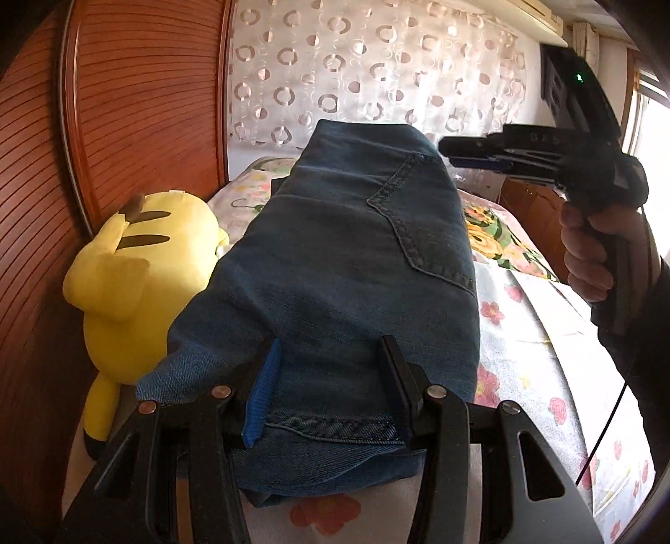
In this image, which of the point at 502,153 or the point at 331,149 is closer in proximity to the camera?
the point at 502,153

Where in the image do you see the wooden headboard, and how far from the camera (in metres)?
(138, 109), 0.368 metres

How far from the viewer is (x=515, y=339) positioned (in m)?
0.209

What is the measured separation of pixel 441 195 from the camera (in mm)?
168

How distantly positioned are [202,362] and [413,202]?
15.6 centimetres

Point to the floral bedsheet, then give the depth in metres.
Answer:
(528, 368), 0.184 metres

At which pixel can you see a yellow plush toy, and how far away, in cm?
(138, 268), 25.7 cm

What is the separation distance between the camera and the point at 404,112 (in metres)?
1.435

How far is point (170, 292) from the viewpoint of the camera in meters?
0.300

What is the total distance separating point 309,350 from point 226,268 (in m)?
0.062

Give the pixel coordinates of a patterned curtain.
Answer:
(377,71)

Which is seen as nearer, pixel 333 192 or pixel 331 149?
pixel 333 192

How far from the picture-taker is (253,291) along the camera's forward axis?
0.122 m

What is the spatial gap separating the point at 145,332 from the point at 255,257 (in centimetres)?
22.0

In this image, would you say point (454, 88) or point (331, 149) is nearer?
point (331, 149)

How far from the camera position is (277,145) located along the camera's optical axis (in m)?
1.638

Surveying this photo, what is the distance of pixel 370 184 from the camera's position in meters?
0.171

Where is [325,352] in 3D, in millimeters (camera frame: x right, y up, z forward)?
(-1, -31, 110)

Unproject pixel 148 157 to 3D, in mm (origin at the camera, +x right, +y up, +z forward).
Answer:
(-444, 305, 468)

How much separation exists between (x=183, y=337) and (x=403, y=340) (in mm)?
103

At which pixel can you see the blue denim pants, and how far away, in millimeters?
(348, 268), 134 millimeters

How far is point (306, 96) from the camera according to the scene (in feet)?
4.563
